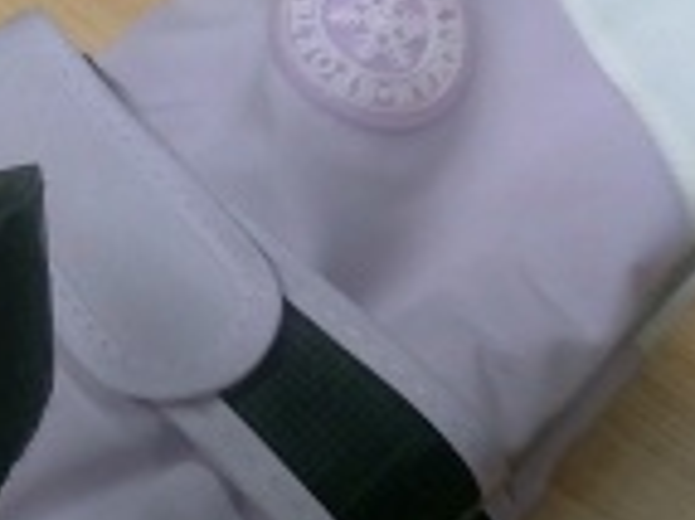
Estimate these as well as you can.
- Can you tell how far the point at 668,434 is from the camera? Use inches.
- ~7.6 in.
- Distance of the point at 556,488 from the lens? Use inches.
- ~7.4 in.
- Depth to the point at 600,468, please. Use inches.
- ~7.5 in.
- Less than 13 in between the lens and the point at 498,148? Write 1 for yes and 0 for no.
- 1
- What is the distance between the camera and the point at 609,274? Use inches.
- ~6.1 in.
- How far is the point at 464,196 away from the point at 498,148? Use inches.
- ~0.4 in.
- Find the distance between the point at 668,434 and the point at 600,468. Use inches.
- ~0.6 in.
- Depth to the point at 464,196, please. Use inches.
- ~6.2 in.
